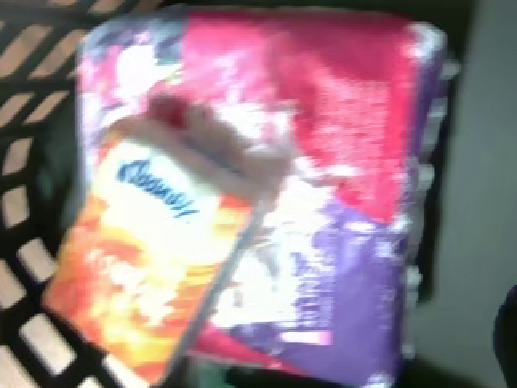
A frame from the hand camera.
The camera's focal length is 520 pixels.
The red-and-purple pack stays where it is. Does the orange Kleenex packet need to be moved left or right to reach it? Right.
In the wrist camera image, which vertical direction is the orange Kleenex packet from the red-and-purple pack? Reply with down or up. Down.
